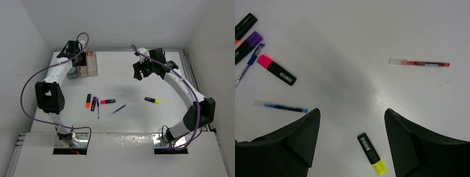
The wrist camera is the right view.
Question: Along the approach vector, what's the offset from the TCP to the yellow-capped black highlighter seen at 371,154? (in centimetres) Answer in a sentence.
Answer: Looking down the gripper's axis, the fingertips are behind the yellow-capped black highlighter seen at 371,154 by 3.0 cm.

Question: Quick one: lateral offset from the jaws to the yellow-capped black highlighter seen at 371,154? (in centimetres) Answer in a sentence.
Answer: With respect to the gripper tips, the lateral displacement of the yellow-capped black highlighter seen at 371,154 is 4.3 cm to the right.

